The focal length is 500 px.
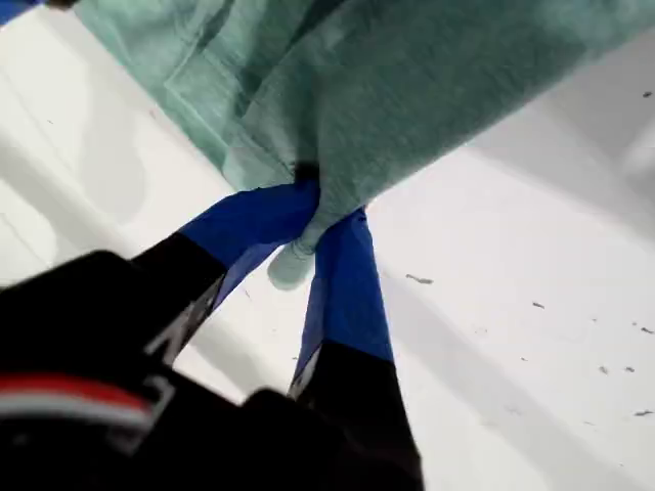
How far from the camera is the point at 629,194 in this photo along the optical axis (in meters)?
0.162

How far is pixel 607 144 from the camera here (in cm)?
15.8

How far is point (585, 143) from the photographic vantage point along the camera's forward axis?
16.1 cm

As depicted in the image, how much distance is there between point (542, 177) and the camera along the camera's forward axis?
0.174 metres
